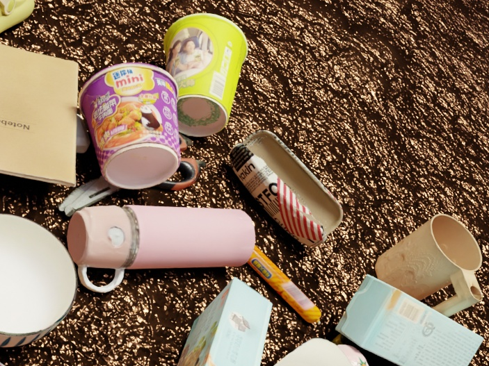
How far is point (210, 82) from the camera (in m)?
0.756
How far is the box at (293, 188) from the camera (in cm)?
80.7
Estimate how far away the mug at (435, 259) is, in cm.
82.1
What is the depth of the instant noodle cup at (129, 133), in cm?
68.3
